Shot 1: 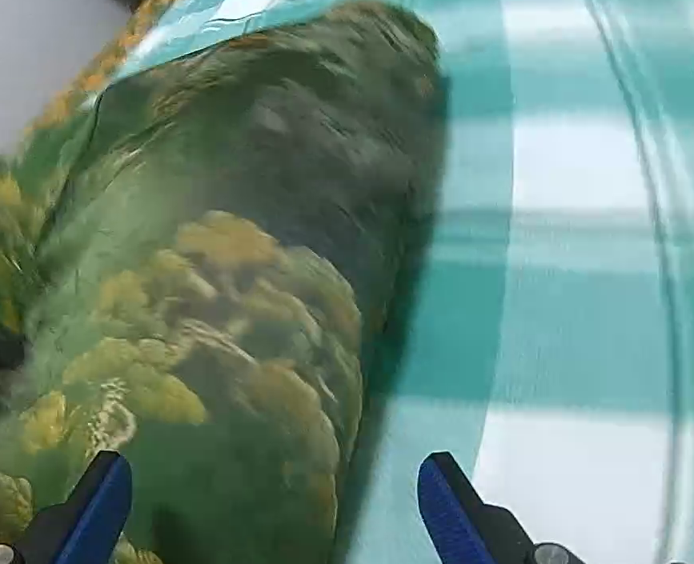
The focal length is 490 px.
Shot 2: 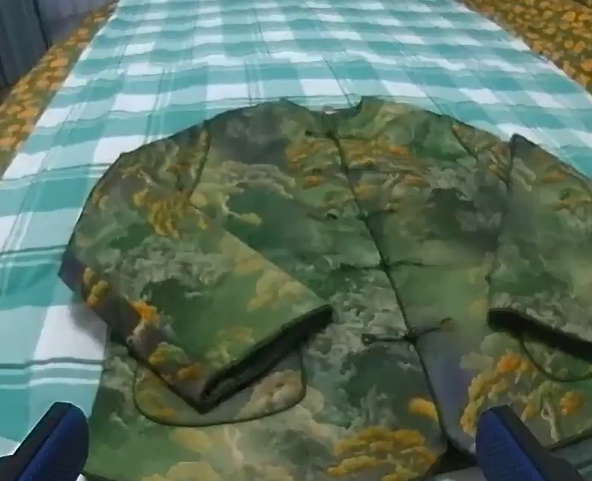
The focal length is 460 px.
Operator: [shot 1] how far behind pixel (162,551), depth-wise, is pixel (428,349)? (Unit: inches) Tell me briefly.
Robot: My estimate is 2.7in.
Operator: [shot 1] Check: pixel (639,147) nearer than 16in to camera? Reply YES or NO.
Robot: YES
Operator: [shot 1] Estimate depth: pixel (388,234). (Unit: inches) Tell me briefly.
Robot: 7.0in from the camera.
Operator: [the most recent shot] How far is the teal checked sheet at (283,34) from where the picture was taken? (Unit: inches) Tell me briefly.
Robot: It's roughly 41.3in from the lens.
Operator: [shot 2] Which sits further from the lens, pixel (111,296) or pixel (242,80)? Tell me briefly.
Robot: Pixel (242,80) is the more distant one.
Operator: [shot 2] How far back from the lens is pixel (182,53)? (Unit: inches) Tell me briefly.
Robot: Around 37.6in.
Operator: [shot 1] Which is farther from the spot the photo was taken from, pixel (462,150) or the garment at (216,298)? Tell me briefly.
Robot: The more distant is pixel (462,150).
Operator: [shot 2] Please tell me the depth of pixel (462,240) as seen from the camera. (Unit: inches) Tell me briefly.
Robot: Close to 18.2in.
